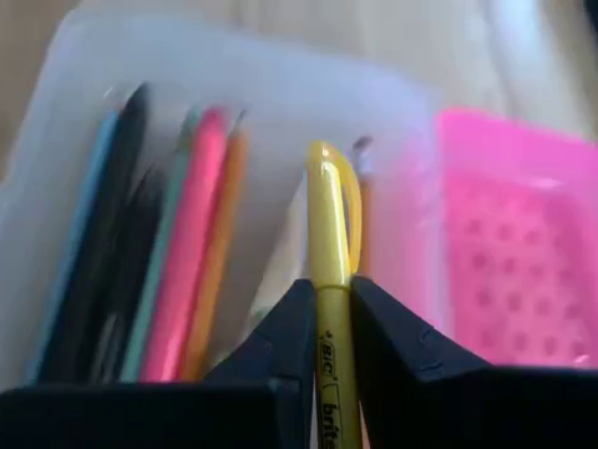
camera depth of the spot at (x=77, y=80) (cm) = 15.6
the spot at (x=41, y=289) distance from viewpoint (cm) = 12.7
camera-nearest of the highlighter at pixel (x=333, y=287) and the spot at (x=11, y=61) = highlighter at pixel (x=333, y=287)
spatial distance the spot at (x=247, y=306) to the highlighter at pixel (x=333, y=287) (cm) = 5.5
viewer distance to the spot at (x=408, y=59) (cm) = 22.2
